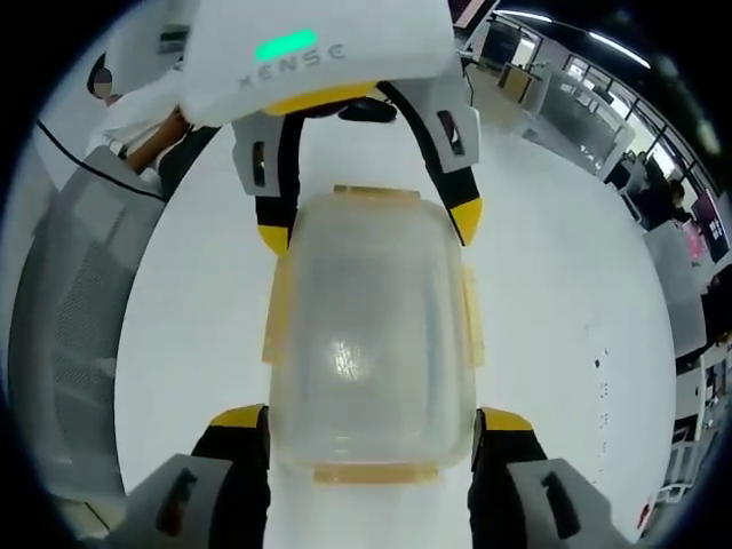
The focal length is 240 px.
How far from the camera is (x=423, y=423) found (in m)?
0.12

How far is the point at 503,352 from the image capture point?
0.650 ft

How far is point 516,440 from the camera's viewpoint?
0.06 metres

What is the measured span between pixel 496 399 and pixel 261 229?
23.8 cm

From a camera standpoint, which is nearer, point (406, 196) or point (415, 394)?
point (415, 394)

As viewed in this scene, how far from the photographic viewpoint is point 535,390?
0.18 m

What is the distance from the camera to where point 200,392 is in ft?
0.53

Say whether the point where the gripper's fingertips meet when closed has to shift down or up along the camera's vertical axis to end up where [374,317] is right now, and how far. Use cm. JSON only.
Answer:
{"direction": "up", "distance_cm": 4.1}

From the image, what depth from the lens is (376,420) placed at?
117mm

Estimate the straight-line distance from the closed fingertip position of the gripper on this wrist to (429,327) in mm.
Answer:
43

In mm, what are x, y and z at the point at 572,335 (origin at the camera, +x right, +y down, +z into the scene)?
(248, 53, 210)

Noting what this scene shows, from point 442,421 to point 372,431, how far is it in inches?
1.56

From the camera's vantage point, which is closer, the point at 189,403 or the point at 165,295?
the point at 189,403

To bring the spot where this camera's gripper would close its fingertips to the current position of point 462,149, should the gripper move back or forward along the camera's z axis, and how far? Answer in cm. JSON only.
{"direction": "back", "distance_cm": 3.0}

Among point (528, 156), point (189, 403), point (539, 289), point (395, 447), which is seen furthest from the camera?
point (528, 156)

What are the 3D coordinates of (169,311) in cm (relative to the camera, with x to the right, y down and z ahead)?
(-20.6, 2.0, 18.7)

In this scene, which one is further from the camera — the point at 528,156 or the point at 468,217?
the point at 528,156

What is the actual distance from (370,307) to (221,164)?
334mm

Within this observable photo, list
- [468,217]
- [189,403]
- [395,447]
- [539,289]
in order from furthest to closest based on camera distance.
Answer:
[539,289] > [189,403] > [468,217] > [395,447]

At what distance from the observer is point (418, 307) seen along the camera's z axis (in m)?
0.14

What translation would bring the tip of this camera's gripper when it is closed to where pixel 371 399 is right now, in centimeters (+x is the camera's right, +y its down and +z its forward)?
(-1.0, 0.3, -0.7)

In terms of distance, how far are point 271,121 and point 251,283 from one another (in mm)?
154

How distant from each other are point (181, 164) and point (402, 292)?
2.010ft

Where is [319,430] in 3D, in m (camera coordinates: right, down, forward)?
(-0.026, 0.076, 0.114)

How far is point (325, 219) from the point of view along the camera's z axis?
0.16 m

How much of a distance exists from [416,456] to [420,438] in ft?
0.04

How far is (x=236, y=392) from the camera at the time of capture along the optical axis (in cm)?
16.8
